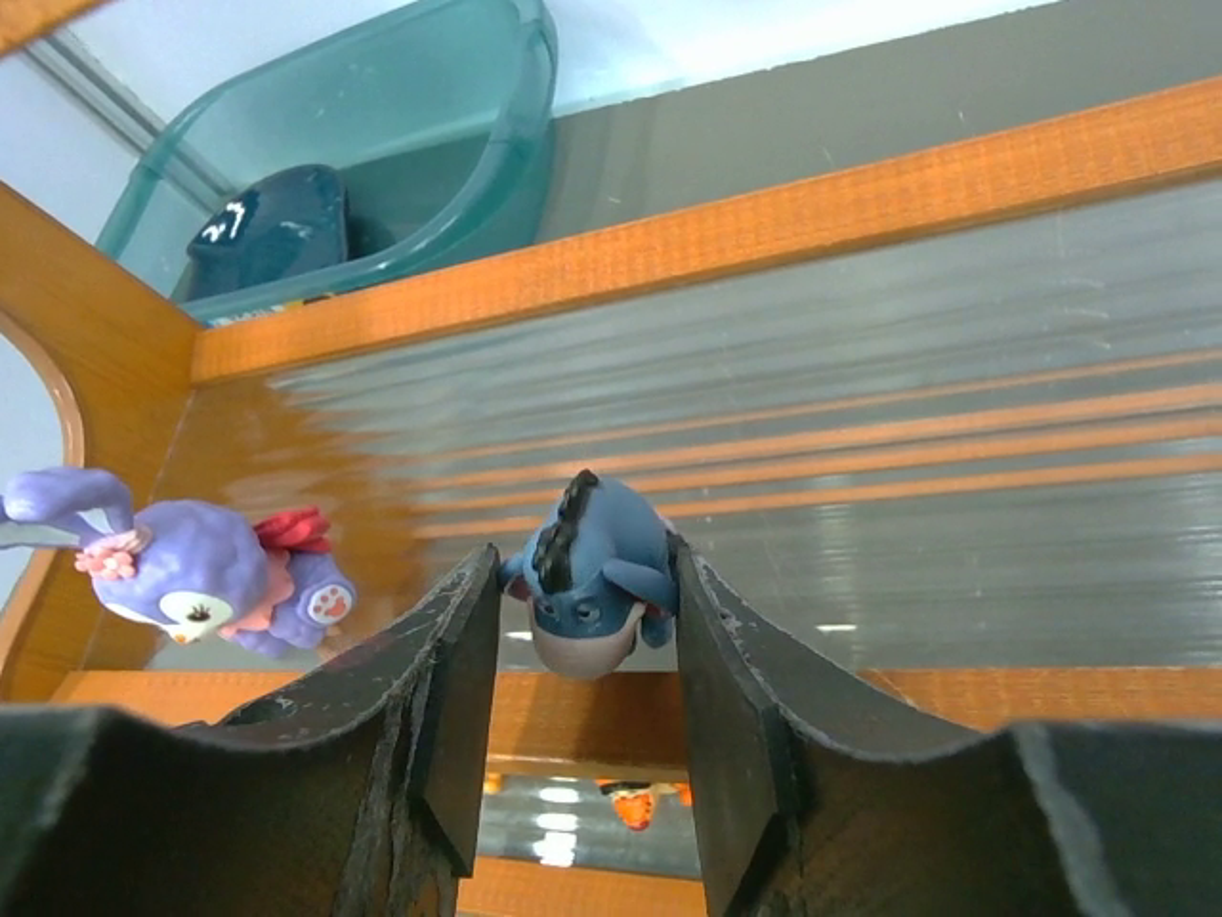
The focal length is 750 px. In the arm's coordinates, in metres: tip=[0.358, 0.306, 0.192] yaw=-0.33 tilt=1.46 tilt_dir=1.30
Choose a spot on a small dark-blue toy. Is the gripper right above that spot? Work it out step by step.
Small dark-blue toy: pixel (592, 574)
Going straight down, the gripper lands at: (592, 566)
Offset right in the image ≈ 0.005 m
Offset up in the image ≈ -0.007 m
Image right, in the arm's axes = (cos(yaw), sin(yaw)) = (cos(-0.33), sin(-0.33)) = (0.946, -0.324)
Image up, in the arm's axes = (-sin(yaw), cos(yaw)) = (0.324, 0.946)
Move = offset right × image right + offset up × image up = 0.005 × (0.946, -0.324) + (-0.007) × (0.324, 0.946) = (0.002, -0.008) m
Goal = tip + move = (0.358, 0.306) + (0.002, -0.008) = (0.360, 0.298) m
Length of the move = √(0.002² + (-0.008)²) = 0.008 m
Lined up (within 0.02 m)? 0.008 < 0.02, so yes
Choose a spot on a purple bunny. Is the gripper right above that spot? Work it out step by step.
Purple bunny: pixel (188, 568)
Going straight down, the gripper lands at: (592, 566)
Offset right in the image ≈ -0.080 m
Offset up in the image ≈ 0.003 m
Image right, in the arm's axes = (cos(yaw), sin(yaw)) = (cos(-0.33), sin(-0.33)) = (0.946, -0.324)
Image up, in the arm's axes = (-sin(yaw), cos(yaw)) = (0.324, 0.946)
Move = offset right × image right + offset up × image up = -0.080 × (0.946, -0.324) + 0.003 × (0.324, 0.946) = (-0.075, 0.029) m
Goal = tip + move = (0.358, 0.306) + (-0.075, 0.029) = (0.283, 0.335) m
Length of the move = √((-0.075)² + 0.029²) = 0.080 m
Lined up (within 0.02 m)? 0.080 ≥ 0.02, so no
